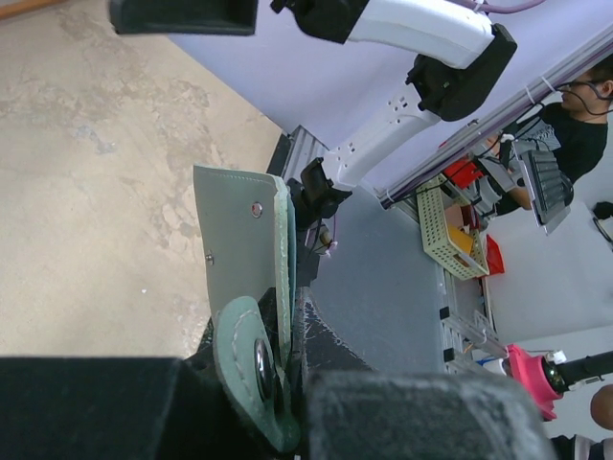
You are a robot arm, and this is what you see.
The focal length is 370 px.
Give me the direct distance from the spot at <238, 102> to the spot at <587, 293>. Measure in millimeters. Tell me briefly. Answer: Just about 2604 mm.
If I'm looking through this camera, how far away is the spot at <562, 324> (millimeters)? Answer in a sentence. Answer: That's 2407 mm.
Report the point-to-point distance between the spot at <549, 59> and the spot at <4, 131>. Measure in millimeters. Tell me briefly. Answer: ~934 mm
how much deeper in the frame is the spot at <549, 59> than the spot at <15, 398>
Measure in millimeters. Answer in a sentence. Answer: It's 707 mm deeper.
How far back from the lens is the spot at <4, 131> (millimeters)? Answer in a sentence. Answer: I'd estimate 467 mm.
What's the distance from my viewpoint to the spot at <238, 102> (millimeters)? Tell me briefly. Answer: Close to 822 mm.
What depth would a depth sensor at the camera report for the spot at <485, 405> (millimeters)? Tell me briefly. Answer: 32 mm from the camera.
What distance separates the spot at <587, 293> from the camera (millimeters)? Tell me briefly. Answer: Close to 2395 mm.
